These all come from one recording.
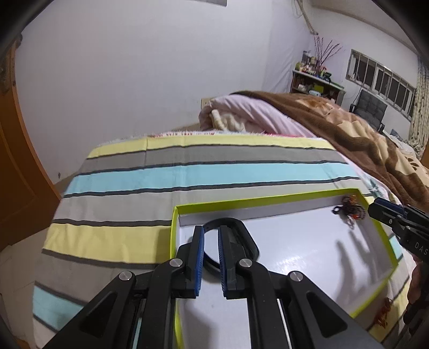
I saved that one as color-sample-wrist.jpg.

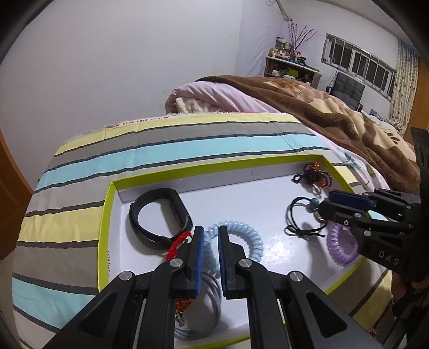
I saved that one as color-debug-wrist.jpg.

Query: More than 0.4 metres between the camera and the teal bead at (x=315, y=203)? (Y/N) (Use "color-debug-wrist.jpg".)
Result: N.
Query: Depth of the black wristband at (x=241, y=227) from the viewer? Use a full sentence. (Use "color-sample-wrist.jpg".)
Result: The camera depth at the black wristband at (x=241, y=227) is 0.160 metres.
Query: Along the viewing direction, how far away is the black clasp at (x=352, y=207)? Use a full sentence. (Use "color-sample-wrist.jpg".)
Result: The estimated depth of the black clasp at (x=352, y=207) from the camera is 0.182 metres.
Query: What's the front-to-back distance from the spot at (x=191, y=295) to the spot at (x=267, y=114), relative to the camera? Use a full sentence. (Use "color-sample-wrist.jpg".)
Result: From the viewpoint, the spot at (x=267, y=114) is farther than the spot at (x=191, y=295) by approximately 0.426 metres.
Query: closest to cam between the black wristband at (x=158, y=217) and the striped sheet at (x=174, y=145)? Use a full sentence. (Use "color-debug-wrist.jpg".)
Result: Of the black wristband at (x=158, y=217) and the striped sheet at (x=174, y=145), nearest the camera position is the black wristband.
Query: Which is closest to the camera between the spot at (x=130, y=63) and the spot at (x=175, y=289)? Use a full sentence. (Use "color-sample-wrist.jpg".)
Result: For the spot at (x=130, y=63) versus the spot at (x=175, y=289), closer to the camera is the spot at (x=175, y=289).
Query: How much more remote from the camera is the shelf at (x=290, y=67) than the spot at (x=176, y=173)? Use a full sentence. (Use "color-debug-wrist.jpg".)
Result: The shelf at (x=290, y=67) sits deeper in the scene than the spot at (x=176, y=173), by 1.526 metres.
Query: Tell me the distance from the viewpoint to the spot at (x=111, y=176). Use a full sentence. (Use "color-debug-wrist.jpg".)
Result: Looking through the camera, the spot at (x=111, y=176) is about 0.194 metres away.
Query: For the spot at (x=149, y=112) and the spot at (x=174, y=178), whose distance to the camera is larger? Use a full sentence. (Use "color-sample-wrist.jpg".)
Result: Comparing the spot at (x=149, y=112) with the spot at (x=174, y=178), the object at greater depth is the spot at (x=149, y=112).
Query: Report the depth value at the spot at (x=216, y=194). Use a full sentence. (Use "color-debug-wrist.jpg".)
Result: The estimated depth of the spot at (x=216, y=194) from the camera is 0.182 metres.
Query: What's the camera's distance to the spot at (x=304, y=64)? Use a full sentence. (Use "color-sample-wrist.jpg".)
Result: Along the camera's viewing axis, the spot at (x=304, y=64) is 1.587 metres out.
